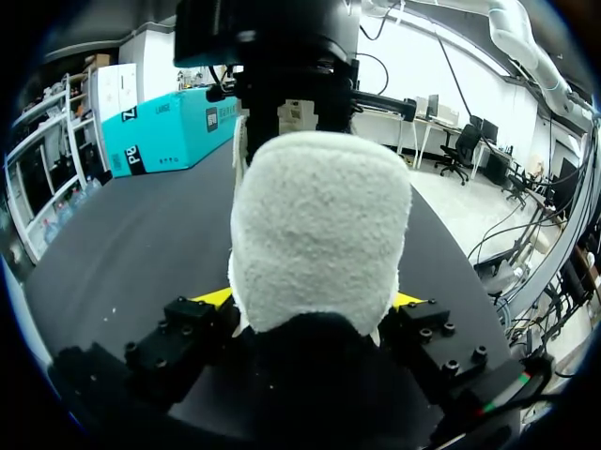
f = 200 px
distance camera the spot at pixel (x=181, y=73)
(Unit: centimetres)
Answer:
Looks like 214.1 centimetres.
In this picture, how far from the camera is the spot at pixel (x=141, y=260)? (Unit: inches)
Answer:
It's roughly 5.8 inches from the lens.
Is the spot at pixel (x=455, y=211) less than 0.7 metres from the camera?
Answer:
no
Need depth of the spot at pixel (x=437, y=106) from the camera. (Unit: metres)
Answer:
Maybe 2.008 metres.
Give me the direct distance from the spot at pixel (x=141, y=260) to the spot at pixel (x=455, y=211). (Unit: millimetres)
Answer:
roughly 2323 millimetres
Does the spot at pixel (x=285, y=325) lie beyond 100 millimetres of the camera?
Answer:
no
